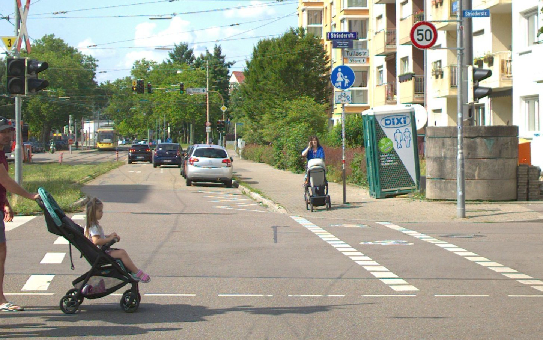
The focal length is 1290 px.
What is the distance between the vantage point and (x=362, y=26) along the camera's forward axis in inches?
2967

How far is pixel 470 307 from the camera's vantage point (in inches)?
458

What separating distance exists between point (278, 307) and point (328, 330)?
1503 millimetres

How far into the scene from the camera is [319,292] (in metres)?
12.9

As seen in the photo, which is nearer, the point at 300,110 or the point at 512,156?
the point at 512,156

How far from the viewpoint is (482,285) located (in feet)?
44.4

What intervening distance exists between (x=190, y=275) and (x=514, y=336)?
17.4ft

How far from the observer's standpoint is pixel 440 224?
977 inches

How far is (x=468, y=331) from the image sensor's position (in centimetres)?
1011

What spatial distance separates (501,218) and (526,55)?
1751cm

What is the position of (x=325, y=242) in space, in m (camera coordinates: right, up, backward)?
(0.82, -1.10, -19.56)

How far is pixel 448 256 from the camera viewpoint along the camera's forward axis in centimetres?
1705

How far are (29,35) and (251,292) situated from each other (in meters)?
15.3

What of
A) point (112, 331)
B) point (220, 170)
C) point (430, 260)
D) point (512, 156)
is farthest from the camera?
point (220, 170)

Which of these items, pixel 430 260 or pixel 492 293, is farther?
pixel 430 260

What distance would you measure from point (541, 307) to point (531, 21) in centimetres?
3185

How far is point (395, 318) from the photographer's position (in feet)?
35.6

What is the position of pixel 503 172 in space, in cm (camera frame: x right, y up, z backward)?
(534, -6, -2960)

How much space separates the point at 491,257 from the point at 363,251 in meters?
1.80

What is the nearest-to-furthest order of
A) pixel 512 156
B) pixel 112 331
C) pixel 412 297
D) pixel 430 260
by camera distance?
pixel 112 331
pixel 412 297
pixel 430 260
pixel 512 156

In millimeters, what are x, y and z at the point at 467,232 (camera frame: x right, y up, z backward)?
(3346, -1055, -21950)

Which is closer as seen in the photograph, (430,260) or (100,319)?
(100,319)

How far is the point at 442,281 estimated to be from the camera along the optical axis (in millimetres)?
13991
